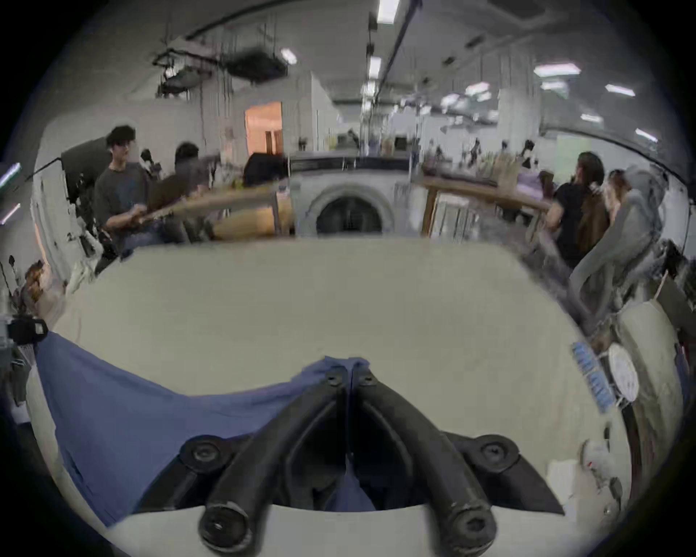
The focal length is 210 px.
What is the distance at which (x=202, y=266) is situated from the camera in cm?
59.8

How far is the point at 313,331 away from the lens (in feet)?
1.255

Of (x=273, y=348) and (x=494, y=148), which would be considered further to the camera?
(x=494, y=148)

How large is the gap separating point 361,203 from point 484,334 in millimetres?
824

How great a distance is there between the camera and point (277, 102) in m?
4.062

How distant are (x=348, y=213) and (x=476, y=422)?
3.269 ft

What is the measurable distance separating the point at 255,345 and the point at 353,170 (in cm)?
83.6

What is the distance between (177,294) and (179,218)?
985 millimetres

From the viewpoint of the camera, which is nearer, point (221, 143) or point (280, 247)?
point (280, 247)

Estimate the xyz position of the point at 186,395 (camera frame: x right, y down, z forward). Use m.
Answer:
(-0.274, 0.198, 0.242)

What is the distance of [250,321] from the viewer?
401mm

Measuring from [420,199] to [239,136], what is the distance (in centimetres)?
606.8

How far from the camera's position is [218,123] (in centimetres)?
363.0

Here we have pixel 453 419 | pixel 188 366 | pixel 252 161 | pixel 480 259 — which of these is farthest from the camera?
pixel 252 161

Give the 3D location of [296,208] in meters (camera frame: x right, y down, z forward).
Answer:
(-0.260, -0.355, 0.988)

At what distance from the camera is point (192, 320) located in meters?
0.388

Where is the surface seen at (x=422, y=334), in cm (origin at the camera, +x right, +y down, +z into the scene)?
(14.4, 10.8, 37.3)

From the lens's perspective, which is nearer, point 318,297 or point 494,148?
point 318,297

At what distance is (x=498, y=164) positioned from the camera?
2.695 feet

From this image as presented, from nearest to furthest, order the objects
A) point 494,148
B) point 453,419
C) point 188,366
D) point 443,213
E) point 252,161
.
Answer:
point 453,419 → point 188,366 → point 252,161 → point 443,213 → point 494,148

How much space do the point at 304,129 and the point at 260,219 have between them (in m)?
4.831

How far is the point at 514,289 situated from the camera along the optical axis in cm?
47.8

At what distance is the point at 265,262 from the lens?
60.9cm
